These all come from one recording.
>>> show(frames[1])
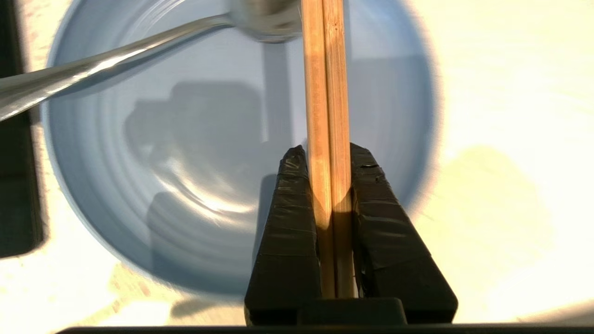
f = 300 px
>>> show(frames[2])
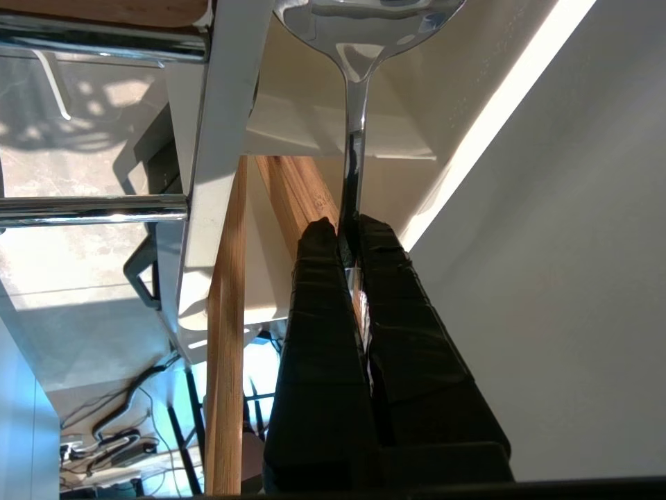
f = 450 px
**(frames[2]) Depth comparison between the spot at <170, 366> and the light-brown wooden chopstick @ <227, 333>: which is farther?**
The spot at <170, 366> is farther.

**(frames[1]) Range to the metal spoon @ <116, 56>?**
It's roughly 15.5 cm from the lens.

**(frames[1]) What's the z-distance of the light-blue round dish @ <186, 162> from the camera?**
Close to 17.2 cm.

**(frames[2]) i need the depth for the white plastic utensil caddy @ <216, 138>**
Its depth is about 9.8 cm.

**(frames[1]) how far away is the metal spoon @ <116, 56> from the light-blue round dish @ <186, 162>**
Close to 6.4 cm.

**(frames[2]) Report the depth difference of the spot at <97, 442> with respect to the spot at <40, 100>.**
112.7 cm more distance.

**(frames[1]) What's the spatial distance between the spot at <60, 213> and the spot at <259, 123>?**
Around 12.1 cm, point to point.

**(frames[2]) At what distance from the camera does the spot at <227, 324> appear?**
Roughly 13.4 cm.

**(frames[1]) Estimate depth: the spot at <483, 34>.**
I'd say 19.7 cm.

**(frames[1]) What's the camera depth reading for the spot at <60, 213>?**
Around 16.7 cm.

